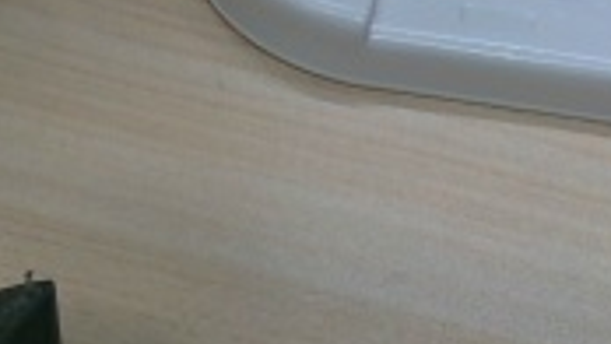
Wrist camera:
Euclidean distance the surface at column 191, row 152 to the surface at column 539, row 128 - 2.2 in
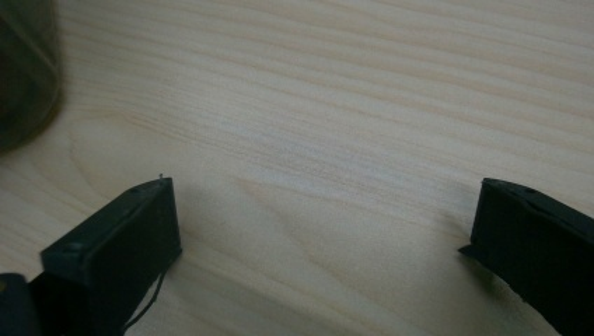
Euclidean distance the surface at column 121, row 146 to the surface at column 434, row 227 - 4.5 in
